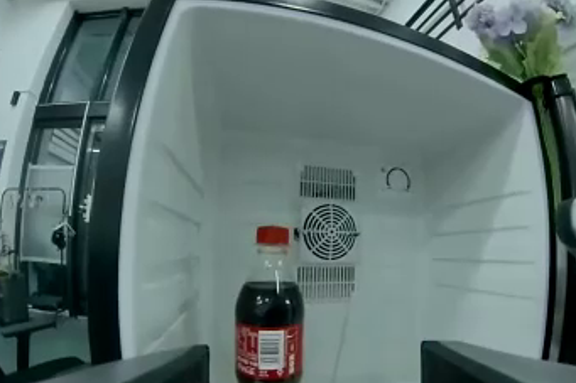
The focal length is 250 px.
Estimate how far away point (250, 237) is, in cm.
34.3
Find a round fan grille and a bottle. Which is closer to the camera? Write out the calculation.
Round fan grille: pixel (331, 233), depth ≈ 36.9 cm
Bottle: pixel (271, 302), depth ≈ 20.4 cm
Comparison: 20.4 < 36.9
Closer: bottle
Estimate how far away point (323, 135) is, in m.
0.371
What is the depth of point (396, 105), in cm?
28.2
